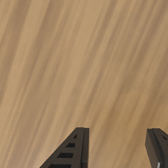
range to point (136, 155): 12.2 centimetres
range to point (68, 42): 12.8 centimetres
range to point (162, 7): 11.3 centimetres
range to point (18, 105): 13.9 centimetres
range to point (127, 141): 12.2 centimetres
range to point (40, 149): 13.7 centimetres
